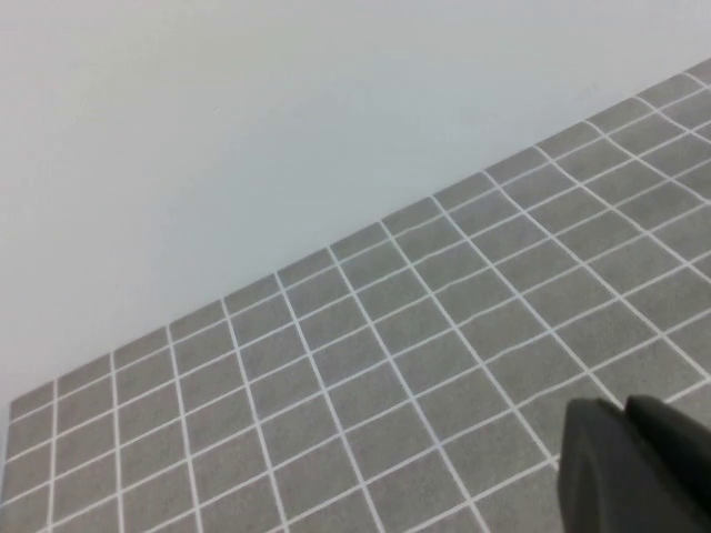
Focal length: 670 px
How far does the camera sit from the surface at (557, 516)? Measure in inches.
11 inches.
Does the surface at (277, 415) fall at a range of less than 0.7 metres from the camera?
Yes.
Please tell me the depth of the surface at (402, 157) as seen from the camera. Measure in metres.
0.42 metres.
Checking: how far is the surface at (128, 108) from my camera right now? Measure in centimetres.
34 centimetres.
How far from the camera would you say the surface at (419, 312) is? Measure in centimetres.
36 centimetres.
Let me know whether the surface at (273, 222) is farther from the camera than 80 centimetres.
No.
